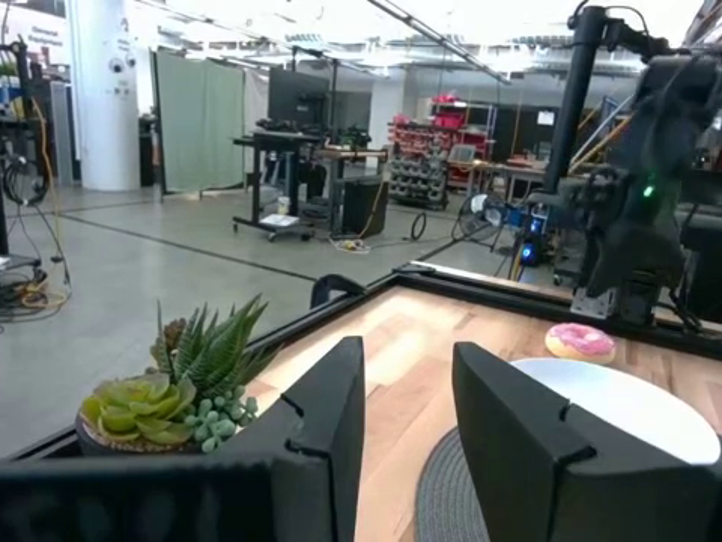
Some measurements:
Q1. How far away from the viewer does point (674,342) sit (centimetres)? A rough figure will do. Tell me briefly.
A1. The camera sees point (674,342) at a depth of 68 centimetres.

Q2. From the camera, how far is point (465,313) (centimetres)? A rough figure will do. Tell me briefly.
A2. The distance from the camera to point (465,313) is 76 centimetres.

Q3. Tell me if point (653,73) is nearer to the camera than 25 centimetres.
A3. Nope.

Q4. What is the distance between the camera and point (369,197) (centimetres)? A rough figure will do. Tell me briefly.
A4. Relative to the camera, point (369,197) sits at a depth of 488 centimetres.

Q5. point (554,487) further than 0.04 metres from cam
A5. Yep.

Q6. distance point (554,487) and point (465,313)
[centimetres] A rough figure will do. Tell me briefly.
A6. The actual distance between point (554,487) and point (465,313) is close to 72 centimetres.

